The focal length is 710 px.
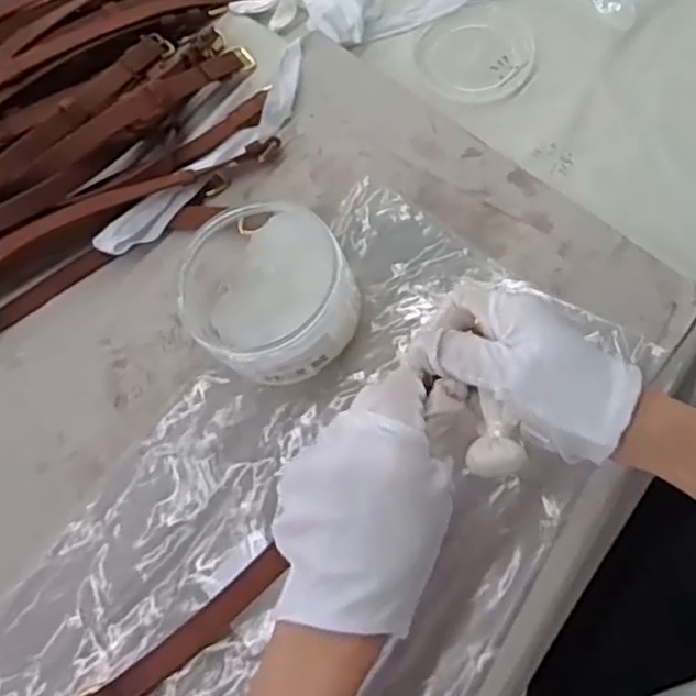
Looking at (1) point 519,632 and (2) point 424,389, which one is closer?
(2) point 424,389

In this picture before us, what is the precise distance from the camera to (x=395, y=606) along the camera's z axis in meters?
0.346

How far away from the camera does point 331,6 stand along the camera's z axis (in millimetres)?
537

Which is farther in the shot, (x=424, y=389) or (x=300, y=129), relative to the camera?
(x=300, y=129)

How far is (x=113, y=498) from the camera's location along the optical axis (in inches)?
18.43

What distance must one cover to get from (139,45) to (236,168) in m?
0.132

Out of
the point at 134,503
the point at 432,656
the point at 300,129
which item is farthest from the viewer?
the point at 300,129

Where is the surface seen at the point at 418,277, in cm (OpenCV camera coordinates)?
(4.9, -5.0, 47.6)

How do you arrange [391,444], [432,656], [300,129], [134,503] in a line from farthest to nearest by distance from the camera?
[300,129]
[134,503]
[432,656]
[391,444]

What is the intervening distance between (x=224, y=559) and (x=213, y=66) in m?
0.347

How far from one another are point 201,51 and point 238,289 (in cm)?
20.7

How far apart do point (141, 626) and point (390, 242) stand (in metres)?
0.260

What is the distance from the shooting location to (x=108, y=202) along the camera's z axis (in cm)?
53.7

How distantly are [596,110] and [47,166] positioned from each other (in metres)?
0.397

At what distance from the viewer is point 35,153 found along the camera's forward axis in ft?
1.681

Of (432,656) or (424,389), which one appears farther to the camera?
(432,656)

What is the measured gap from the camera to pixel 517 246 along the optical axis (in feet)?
1.526

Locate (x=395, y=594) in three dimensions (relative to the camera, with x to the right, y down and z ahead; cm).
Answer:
(2.4, 10.4, 34.4)

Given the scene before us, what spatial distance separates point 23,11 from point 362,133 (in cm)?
28.1

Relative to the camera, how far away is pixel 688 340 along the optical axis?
42.2 centimetres

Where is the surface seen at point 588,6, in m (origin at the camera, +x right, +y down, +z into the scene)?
(0.193, -0.276, 0.513)

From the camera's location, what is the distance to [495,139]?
50.1cm

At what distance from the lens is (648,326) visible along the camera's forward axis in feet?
1.429
